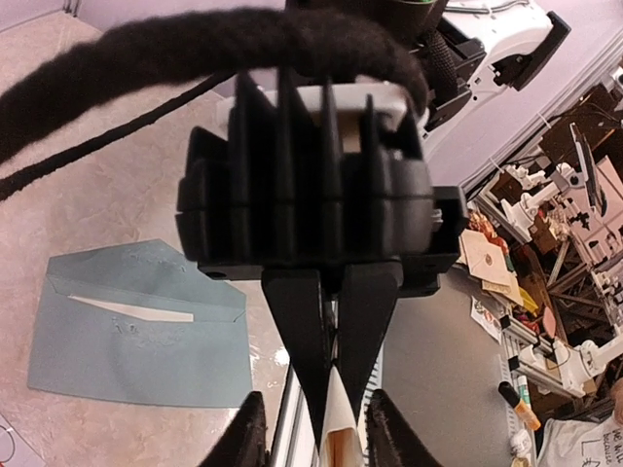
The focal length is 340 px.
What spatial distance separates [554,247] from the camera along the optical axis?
307.7 cm

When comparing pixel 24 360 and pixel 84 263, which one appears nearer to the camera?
pixel 24 360

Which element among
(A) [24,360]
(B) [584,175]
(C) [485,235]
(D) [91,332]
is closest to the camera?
(A) [24,360]

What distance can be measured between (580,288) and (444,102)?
12.665 ft

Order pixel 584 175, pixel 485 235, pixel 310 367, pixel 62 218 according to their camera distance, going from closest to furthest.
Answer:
pixel 310 367, pixel 62 218, pixel 584 175, pixel 485 235

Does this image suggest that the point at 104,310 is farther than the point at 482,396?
No

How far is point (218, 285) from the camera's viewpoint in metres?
0.366

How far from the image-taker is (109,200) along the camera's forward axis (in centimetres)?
35.1

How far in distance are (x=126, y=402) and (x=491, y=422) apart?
565 mm

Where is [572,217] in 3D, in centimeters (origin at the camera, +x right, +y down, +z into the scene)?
(326.9, -21.0, 346.0)

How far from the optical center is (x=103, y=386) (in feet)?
0.787

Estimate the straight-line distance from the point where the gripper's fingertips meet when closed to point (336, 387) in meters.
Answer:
0.012

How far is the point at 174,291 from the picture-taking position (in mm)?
332

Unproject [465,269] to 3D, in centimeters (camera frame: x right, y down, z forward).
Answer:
(34.1, 8.0, 71.3)

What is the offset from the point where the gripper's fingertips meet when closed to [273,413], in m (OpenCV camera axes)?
(-0.042, 0.134, 0.225)

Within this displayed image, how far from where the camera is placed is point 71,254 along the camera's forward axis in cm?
28.7

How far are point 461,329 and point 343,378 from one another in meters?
0.578

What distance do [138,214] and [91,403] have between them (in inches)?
8.59

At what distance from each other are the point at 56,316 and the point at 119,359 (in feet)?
0.234

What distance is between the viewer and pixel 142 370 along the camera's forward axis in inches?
10.63

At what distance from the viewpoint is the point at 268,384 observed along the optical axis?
337 mm

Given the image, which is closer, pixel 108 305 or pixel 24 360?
pixel 24 360

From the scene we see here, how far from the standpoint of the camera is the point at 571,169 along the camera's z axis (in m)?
0.654

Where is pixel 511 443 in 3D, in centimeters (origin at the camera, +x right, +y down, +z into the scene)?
(36.1, 37.9, 47.0)

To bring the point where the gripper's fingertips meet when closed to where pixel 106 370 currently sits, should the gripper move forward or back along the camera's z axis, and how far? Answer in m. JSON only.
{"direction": "forward", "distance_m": 0.156}

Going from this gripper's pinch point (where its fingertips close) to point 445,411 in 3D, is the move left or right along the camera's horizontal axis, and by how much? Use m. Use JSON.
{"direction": "right", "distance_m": 0.200}

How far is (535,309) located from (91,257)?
3.019 meters
